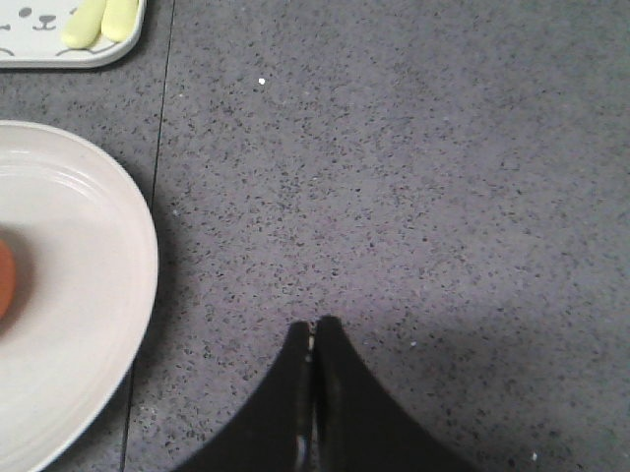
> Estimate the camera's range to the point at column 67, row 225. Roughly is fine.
27 centimeters
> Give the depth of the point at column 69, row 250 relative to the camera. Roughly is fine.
27 centimeters
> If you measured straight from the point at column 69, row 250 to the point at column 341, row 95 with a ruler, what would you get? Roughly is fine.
19 centimeters
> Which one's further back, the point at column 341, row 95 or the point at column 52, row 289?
The point at column 341, row 95
